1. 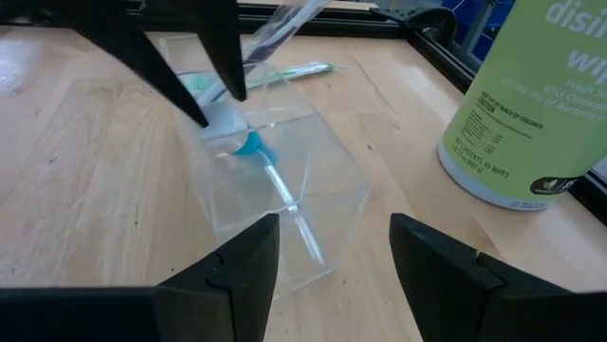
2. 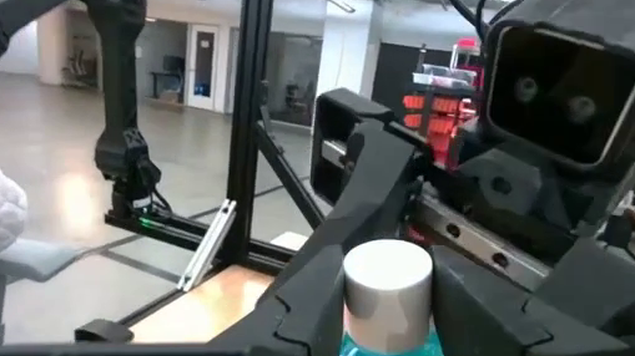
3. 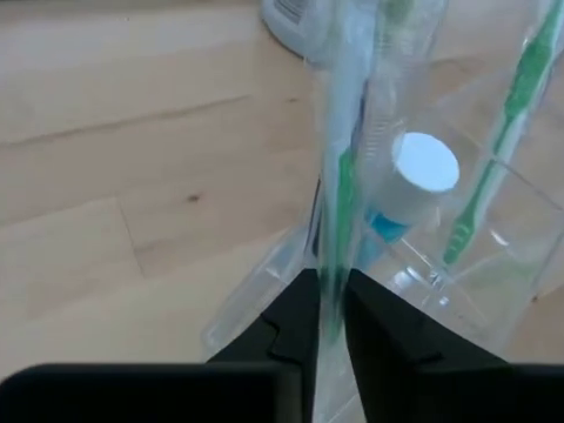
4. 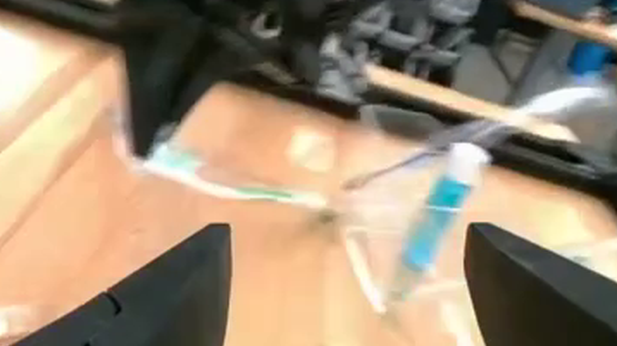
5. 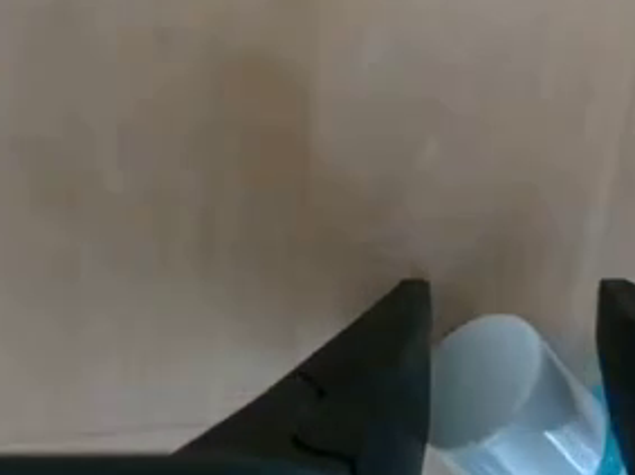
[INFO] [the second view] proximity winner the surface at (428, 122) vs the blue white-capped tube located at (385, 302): The blue white-capped tube located at (385, 302)
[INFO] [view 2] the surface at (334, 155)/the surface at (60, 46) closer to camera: The surface at (334, 155)
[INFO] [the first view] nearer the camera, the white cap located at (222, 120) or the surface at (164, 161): The white cap located at (222, 120)
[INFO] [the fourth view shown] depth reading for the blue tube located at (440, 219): 37.8 cm
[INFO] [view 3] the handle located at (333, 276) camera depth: 10.0 cm
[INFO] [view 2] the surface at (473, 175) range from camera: 14.5 cm
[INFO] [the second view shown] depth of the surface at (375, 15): 519.7 cm
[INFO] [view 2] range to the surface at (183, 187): 359.8 cm
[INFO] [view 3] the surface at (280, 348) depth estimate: 6.3 cm
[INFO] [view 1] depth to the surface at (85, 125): 26.0 cm
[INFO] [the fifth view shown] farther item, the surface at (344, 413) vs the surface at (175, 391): The surface at (175, 391)
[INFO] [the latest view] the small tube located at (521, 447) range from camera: 9.8 cm
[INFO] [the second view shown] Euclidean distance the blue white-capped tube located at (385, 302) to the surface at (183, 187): 370.0 cm
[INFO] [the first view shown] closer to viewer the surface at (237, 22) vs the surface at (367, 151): The surface at (237, 22)
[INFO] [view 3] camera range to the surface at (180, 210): 19.6 cm
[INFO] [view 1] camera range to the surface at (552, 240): 23.0 cm
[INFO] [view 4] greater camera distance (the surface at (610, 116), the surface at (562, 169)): The surface at (610, 116)
